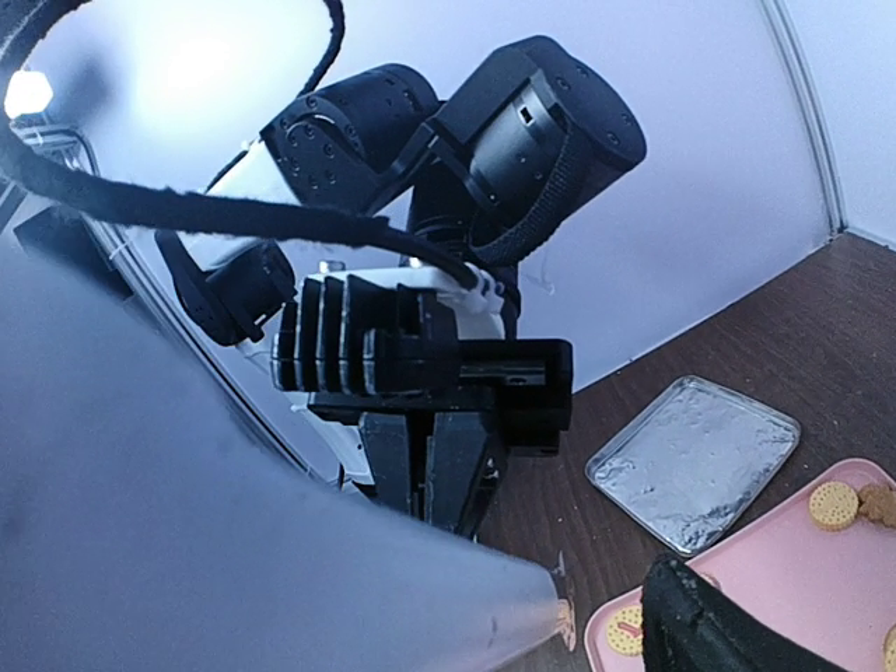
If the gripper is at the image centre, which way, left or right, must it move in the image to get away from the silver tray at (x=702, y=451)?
Left

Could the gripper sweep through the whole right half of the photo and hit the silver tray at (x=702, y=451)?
Yes

